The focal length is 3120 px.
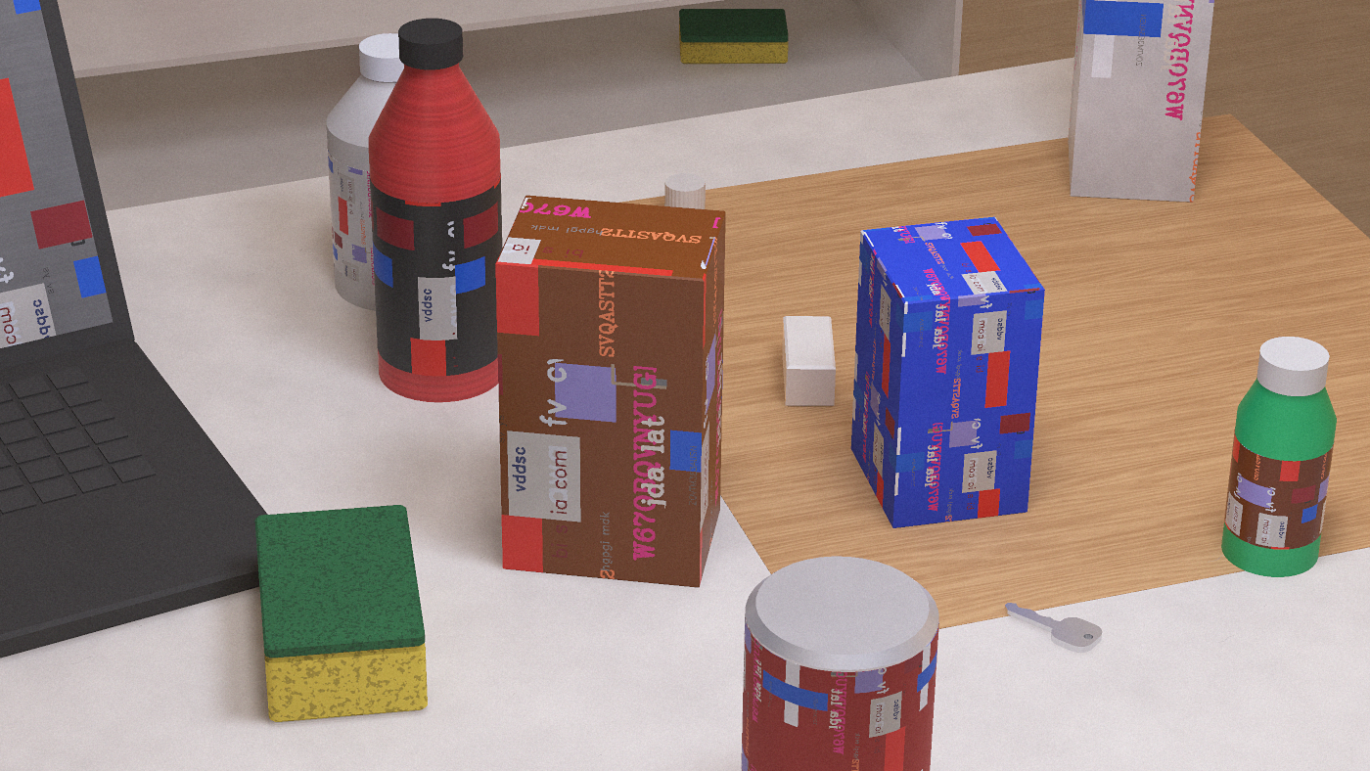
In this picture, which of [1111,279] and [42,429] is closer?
[42,429]

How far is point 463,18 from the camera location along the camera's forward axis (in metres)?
2.483

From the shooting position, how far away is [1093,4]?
166.4cm

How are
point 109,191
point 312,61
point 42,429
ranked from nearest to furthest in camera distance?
point 42,429, point 109,191, point 312,61

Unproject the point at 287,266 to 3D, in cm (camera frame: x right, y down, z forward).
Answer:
(-21.0, -6.3, 164.6)

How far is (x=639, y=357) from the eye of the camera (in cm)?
133.5

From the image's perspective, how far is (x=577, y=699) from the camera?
1.319 metres

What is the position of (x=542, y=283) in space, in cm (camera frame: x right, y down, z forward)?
(-6.0, -4.3, 132.4)

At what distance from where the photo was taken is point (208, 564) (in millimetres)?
1382

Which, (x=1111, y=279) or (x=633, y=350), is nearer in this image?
(x=633, y=350)

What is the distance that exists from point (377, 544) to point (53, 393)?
242 mm

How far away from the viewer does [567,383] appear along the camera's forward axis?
1347 mm

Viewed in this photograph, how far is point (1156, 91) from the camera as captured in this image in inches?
66.39

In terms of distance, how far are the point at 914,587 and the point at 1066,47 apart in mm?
2911

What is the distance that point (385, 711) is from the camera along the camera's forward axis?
130.6cm

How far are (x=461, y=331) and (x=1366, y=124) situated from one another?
8.326ft

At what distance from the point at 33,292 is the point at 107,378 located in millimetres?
59

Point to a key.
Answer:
(1062, 630)
